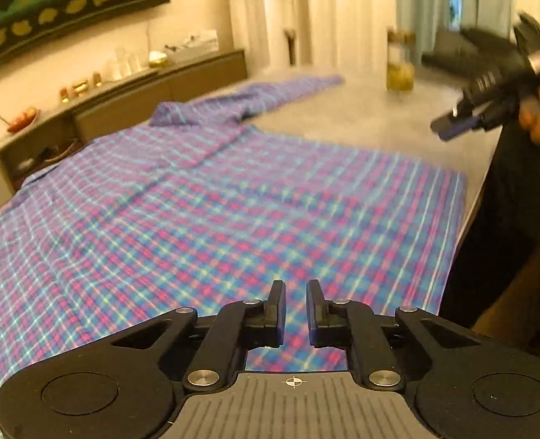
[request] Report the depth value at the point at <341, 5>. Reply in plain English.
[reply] In camera coordinates, the point at <341, 5> has a depth of 69.3 inches.
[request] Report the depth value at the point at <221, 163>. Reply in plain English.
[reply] In camera coordinates, the point at <221, 163> has a depth of 18.6 inches.
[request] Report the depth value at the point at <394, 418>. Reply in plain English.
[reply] In camera coordinates, the point at <394, 418> has a depth of 1.9 inches.
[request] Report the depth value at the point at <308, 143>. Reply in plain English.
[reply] In camera coordinates, the point at <308, 143> has a depth of 19.8 inches.
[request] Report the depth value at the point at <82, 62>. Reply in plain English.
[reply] In camera coordinates, the point at <82, 62> has a depth of 59.8 inches.
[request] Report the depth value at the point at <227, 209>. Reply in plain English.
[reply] In camera coordinates, the point at <227, 209> has a depth of 14.9 inches.
